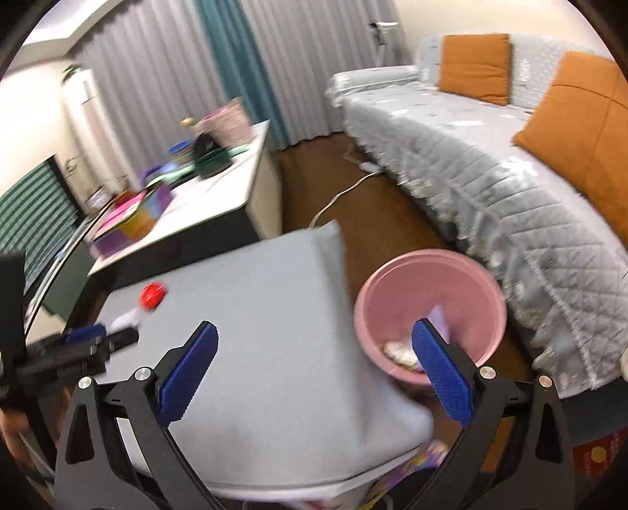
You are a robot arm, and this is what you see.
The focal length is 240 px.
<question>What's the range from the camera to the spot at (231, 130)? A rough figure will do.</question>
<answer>Approximately 84 cm</answer>
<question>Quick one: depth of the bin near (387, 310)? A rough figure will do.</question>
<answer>Approximately 46 cm</answer>
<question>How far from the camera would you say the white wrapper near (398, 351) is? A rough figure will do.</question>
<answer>Approximately 48 cm</answer>
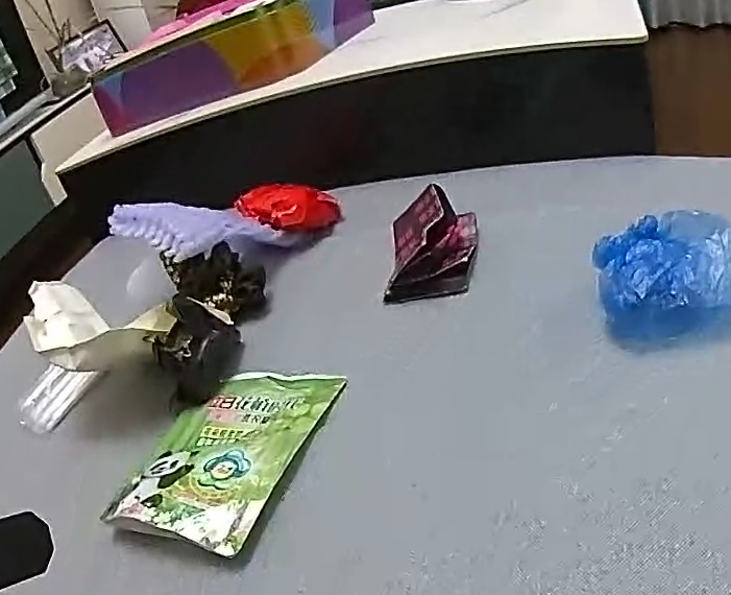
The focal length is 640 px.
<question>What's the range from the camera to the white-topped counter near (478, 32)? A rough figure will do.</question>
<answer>Approximately 52 cm</answer>
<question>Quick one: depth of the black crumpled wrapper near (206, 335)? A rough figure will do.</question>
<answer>Approximately 36 cm</answer>
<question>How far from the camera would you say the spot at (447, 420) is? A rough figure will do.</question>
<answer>Approximately 29 cm</answer>
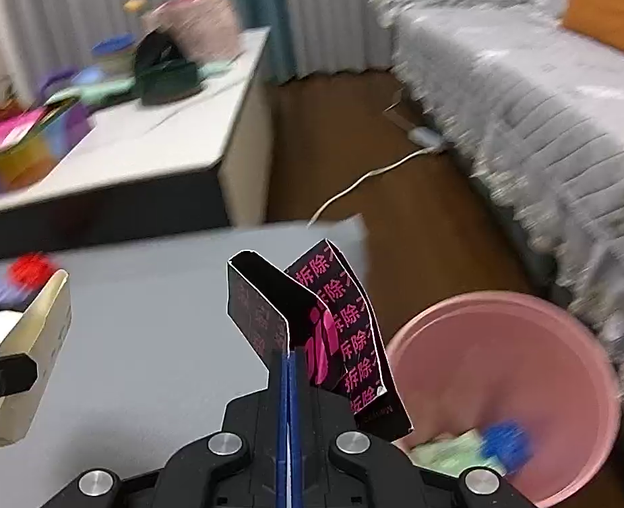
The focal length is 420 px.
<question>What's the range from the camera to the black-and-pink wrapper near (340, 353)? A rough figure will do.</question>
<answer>Approximately 13 cm</answer>
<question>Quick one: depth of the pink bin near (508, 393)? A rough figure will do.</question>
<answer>Approximately 48 cm</answer>
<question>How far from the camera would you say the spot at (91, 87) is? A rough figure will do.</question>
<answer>Approximately 84 cm</answer>
